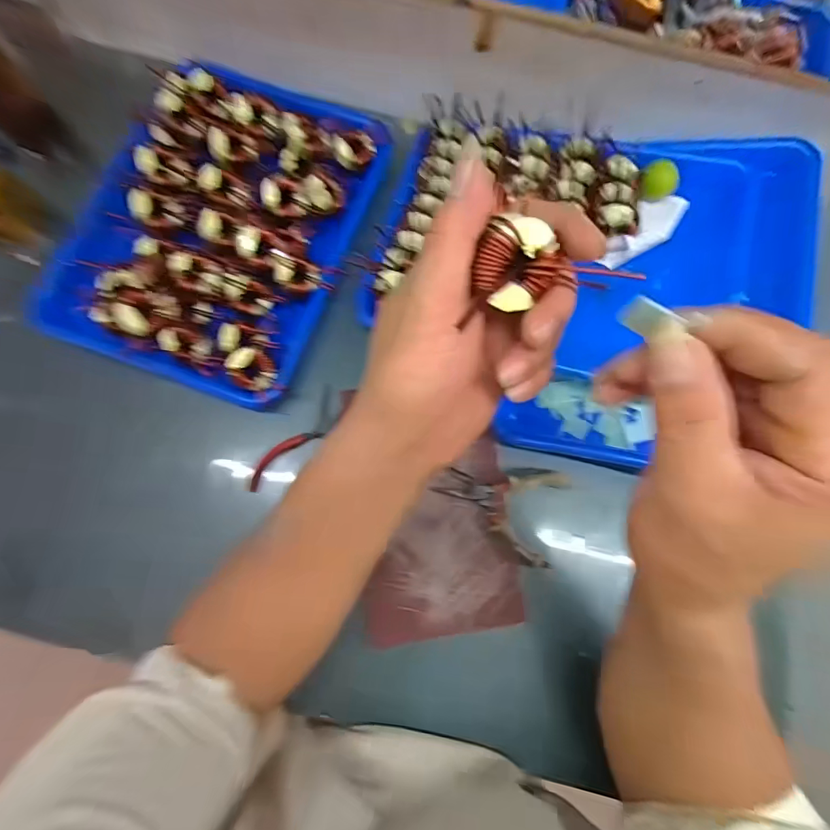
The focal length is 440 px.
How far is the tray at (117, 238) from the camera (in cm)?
42.6
